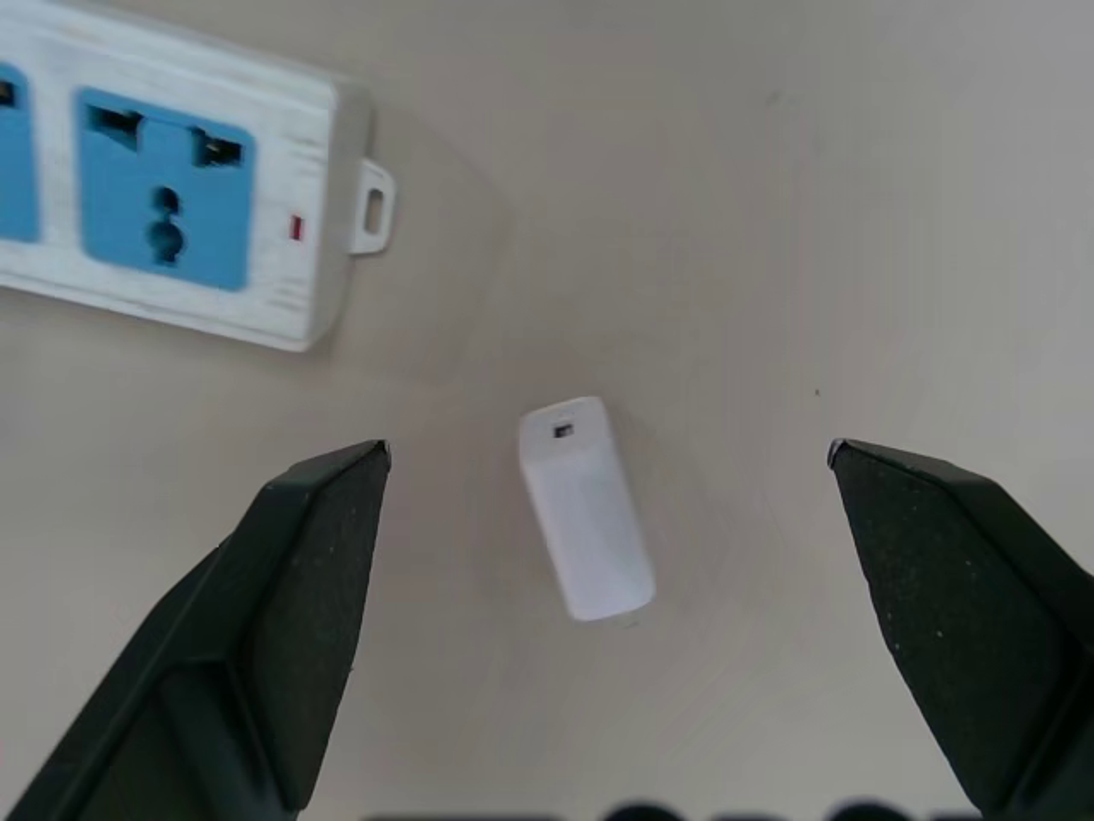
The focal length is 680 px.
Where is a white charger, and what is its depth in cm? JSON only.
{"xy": [585, 532], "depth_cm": 16.9}
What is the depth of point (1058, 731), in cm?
6.3
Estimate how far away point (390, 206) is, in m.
0.152
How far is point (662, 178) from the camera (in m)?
0.153
